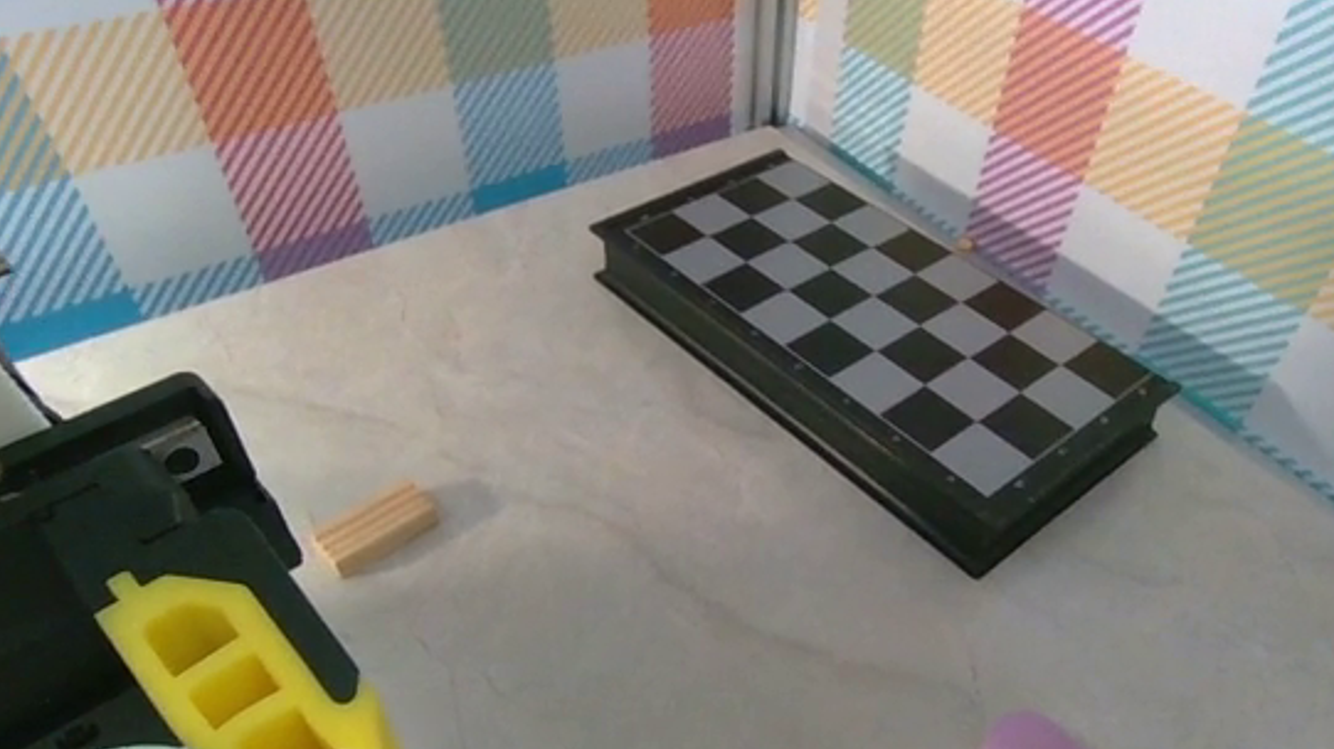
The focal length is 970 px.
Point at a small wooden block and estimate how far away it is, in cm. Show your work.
Location: (400, 513)
Edge pixels: (324, 557), (433, 499)
Size in pixels = √((433 - 324)² + (557 - 499)²) = 123 px
Real size ≈ 6.2 cm
Depth = focal length × real size / size in pixels = 970 × 6.2 / 123 = 48.9 cm
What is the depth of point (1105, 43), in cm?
60.8
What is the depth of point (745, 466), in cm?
57.5
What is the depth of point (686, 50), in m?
0.834
